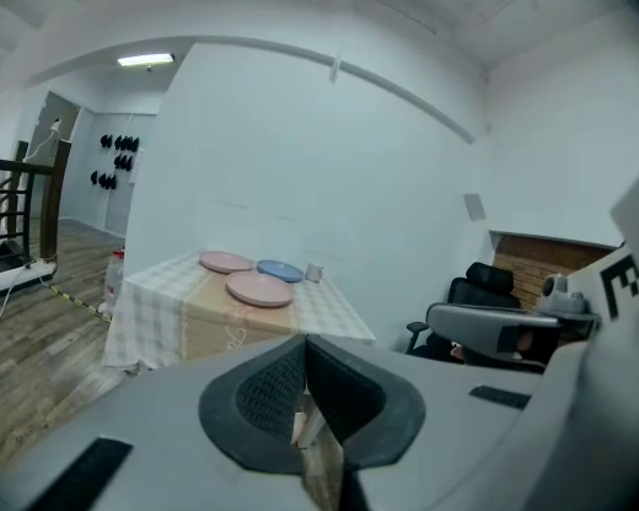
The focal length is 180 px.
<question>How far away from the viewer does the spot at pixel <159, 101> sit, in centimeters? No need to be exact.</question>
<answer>89 cm</answer>
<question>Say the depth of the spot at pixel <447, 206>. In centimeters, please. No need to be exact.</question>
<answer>125 cm</answer>
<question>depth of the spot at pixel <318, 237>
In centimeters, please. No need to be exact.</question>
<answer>108 cm</answer>
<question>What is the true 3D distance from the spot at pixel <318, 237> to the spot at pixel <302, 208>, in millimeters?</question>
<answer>197 mm</answer>
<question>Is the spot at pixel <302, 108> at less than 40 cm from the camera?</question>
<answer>no</answer>
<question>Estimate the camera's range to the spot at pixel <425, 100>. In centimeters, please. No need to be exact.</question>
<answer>104 cm</answer>
